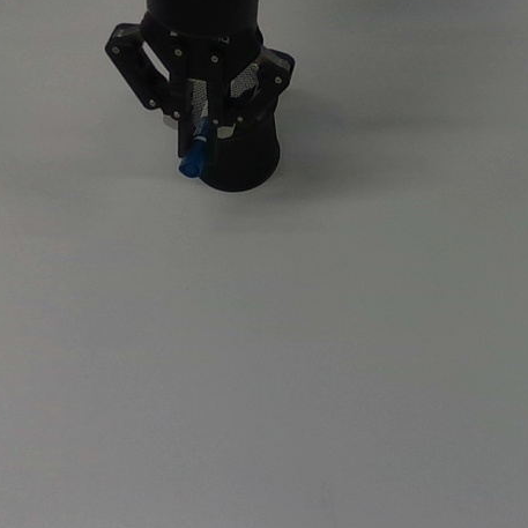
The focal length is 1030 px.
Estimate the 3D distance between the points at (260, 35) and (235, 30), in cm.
4.0
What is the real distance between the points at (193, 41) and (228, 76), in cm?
3.6
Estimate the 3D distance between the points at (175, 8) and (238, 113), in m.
0.105
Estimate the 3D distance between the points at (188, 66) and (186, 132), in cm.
6.4
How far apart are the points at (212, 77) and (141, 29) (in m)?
0.058
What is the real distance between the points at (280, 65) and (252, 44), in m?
0.026
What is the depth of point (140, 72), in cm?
73.3
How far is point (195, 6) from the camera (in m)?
0.662
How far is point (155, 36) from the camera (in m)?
0.711
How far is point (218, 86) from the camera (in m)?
0.728
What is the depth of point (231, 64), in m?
0.721
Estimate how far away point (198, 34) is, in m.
0.676
